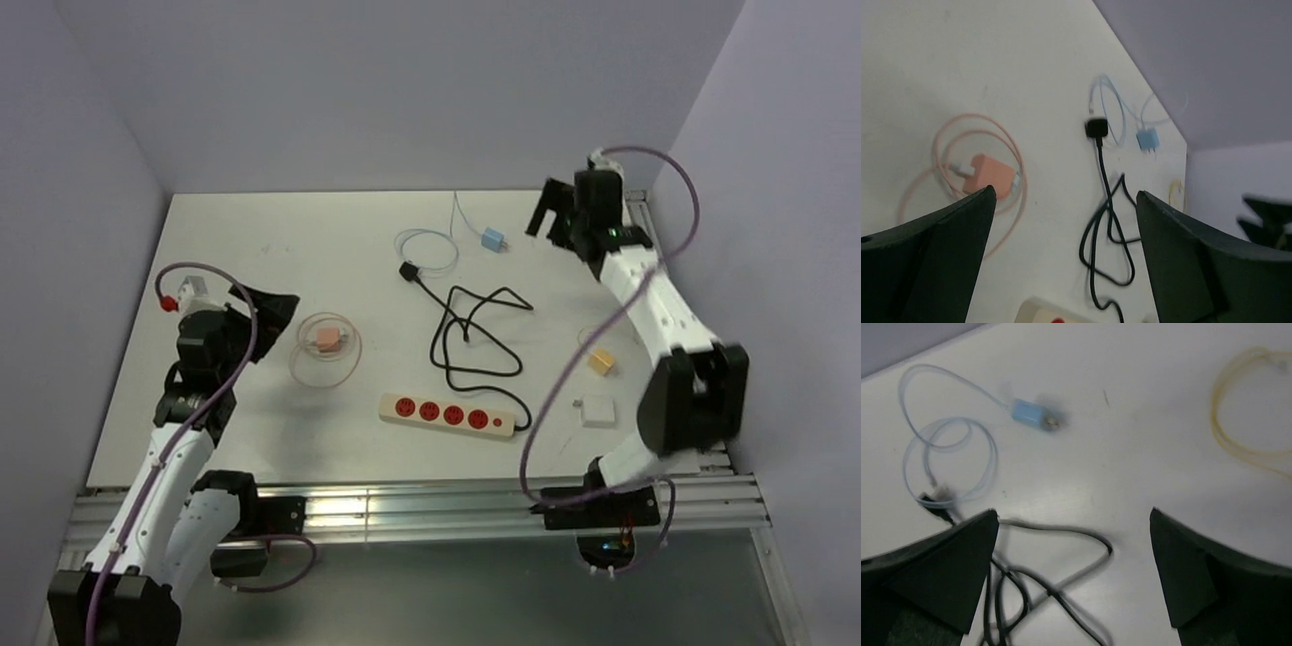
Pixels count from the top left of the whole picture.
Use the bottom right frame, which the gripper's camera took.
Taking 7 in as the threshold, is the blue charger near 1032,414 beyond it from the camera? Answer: Yes.
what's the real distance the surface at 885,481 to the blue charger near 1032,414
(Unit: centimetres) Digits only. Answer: 30.5
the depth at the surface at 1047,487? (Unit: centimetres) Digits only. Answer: 36.4
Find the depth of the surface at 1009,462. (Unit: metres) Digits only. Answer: 0.382
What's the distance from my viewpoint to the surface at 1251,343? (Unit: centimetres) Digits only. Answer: 30.6
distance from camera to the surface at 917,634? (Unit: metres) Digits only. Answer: 0.080
